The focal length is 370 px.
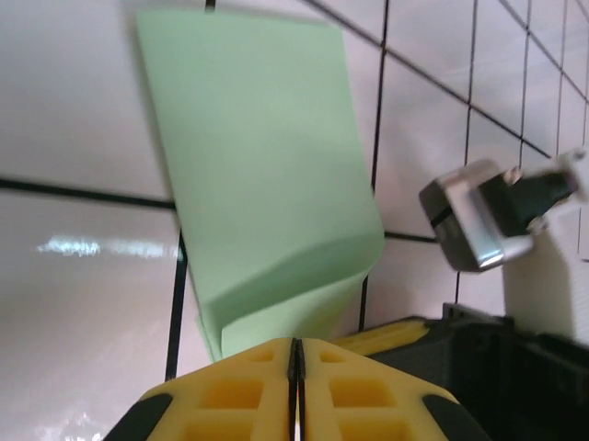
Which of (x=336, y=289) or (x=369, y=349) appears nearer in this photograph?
(x=369, y=349)

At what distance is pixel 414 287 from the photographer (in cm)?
21.9

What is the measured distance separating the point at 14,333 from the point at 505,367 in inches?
6.09

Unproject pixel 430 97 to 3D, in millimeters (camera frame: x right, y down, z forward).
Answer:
(86, -78, 226)

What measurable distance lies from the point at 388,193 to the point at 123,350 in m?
0.148

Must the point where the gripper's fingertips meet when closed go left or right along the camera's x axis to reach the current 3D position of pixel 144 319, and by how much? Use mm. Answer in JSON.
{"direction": "left", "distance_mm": 50}

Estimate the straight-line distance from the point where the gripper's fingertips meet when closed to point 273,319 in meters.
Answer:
0.061

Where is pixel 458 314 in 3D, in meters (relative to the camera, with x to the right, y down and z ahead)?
(0.078, 0.043, 0.170)

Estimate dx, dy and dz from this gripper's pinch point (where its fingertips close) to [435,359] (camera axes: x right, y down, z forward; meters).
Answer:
(0.048, 0.013, 0.030)

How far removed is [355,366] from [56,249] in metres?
0.089

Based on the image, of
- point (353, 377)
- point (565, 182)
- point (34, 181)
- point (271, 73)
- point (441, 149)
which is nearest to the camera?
point (353, 377)

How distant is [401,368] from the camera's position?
0.124m

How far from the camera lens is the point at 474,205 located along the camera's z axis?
0.455 feet

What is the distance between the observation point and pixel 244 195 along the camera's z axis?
0.143m

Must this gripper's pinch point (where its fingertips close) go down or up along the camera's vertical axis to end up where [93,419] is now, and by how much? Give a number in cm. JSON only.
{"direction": "down", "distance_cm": 2.6}

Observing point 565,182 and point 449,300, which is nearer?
point 565,182

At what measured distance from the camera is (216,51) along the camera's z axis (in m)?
0.134

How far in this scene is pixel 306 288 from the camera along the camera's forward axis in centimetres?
16.5

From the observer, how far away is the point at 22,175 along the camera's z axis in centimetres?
9.9

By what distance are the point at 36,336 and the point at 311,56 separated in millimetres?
148

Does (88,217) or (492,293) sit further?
(492,293)

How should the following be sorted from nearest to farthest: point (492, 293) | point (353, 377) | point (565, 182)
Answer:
point (353, 377), point (565, 182), point (492, 293)

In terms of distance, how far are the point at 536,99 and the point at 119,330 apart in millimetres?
398

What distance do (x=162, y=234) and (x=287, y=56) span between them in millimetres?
92

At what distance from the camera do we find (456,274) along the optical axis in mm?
252

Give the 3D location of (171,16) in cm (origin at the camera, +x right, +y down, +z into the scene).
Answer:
(-4.1, -7.1, 12.3)

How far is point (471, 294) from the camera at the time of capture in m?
0.266
